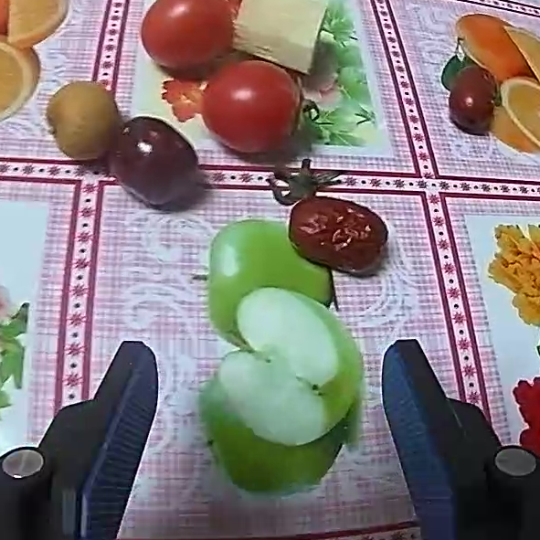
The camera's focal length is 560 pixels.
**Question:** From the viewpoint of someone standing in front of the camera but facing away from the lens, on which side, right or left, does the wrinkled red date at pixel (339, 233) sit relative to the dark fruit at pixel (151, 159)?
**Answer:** right

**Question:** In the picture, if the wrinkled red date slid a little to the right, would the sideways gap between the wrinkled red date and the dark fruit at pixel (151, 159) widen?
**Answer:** yes

